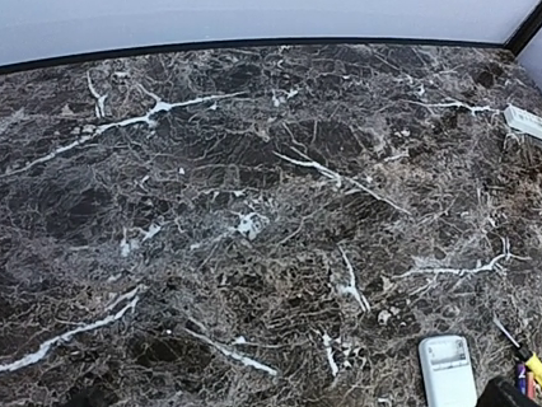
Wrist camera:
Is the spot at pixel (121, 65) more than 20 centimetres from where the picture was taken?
yes
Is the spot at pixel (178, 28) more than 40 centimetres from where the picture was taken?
yes
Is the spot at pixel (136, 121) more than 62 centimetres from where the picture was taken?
no
